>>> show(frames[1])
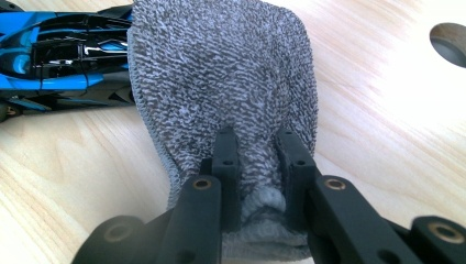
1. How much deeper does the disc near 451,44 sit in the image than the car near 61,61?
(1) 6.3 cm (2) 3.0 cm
(1)
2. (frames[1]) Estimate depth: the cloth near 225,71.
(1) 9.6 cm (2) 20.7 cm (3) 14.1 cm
(1)
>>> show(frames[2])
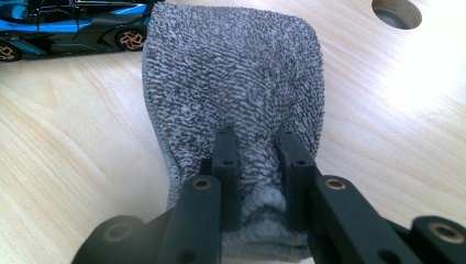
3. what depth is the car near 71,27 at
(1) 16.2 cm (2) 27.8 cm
(1)
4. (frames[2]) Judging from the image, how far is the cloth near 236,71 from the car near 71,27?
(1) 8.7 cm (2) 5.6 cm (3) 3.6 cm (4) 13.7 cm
(4)
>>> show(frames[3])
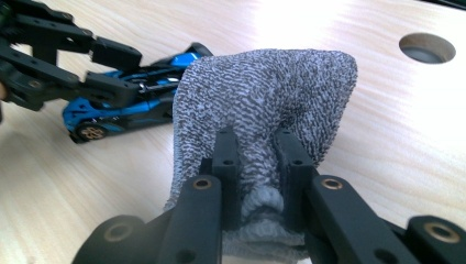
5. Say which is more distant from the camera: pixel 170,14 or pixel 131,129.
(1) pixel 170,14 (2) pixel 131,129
(1)
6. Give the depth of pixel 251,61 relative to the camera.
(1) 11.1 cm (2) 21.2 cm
(1)
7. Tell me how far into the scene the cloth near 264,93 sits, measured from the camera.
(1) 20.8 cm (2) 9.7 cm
(2)
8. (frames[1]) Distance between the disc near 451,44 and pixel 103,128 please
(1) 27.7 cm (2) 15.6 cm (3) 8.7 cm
(1)
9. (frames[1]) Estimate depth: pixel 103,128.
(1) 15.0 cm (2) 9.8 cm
(1)
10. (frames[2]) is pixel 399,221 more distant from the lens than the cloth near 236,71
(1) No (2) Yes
(2)
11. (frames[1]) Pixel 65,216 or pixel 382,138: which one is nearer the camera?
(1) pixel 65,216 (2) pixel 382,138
(1)
